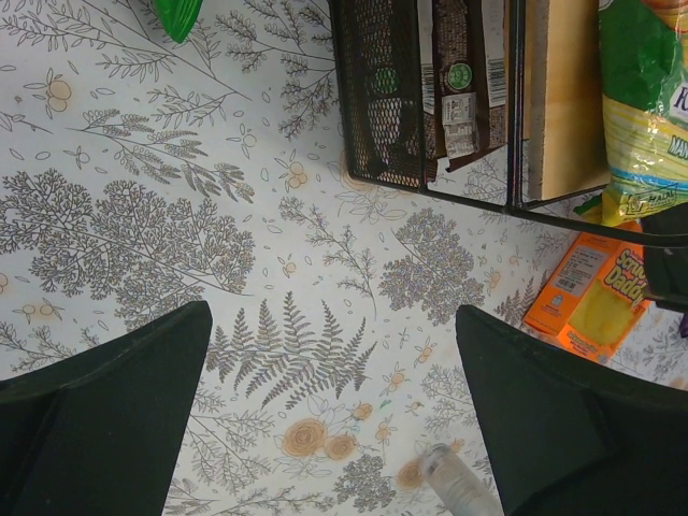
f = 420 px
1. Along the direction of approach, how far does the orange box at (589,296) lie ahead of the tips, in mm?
149
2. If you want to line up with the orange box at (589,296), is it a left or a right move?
right
